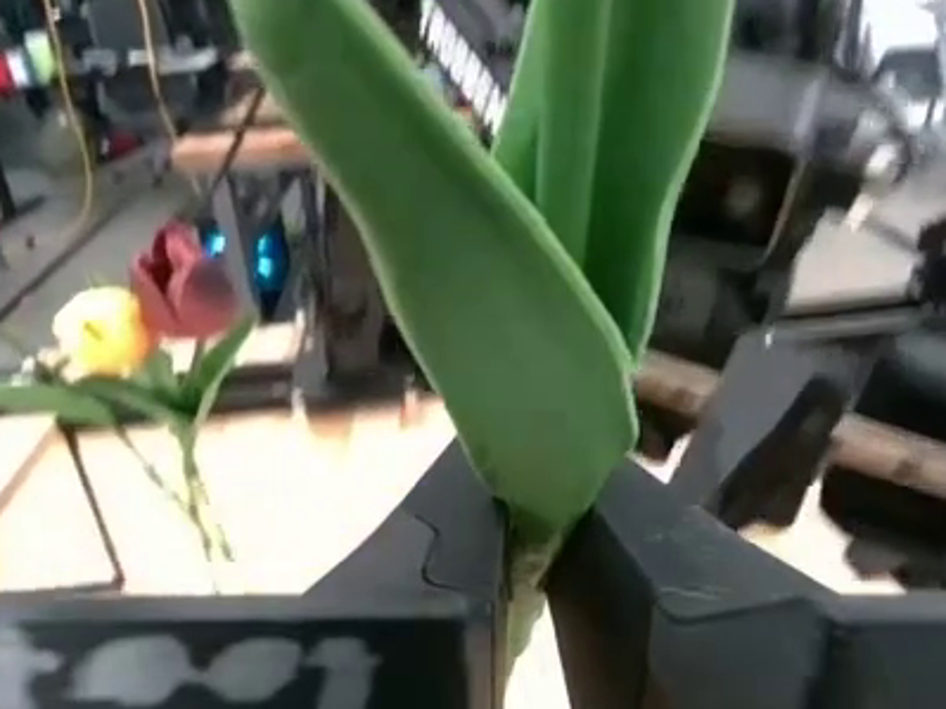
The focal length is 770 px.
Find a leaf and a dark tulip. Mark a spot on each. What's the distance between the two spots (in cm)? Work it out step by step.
Leaf: at (55, 399), depth ≈ 36.2 cm
Dark tulip: at (181, 285), depth ≈ 27.9 cm
Difference in the image plane ≈ 10.3 cm
Depth difference = 36.2 - 27.9 = 8.3 cm
Straight-line distance = √(difference in the image plane² + depth difference²) = √(10.3² + 8.3²) = 13.2 cm
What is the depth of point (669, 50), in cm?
7.8
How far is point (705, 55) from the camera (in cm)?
7.9
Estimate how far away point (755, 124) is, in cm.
19.9
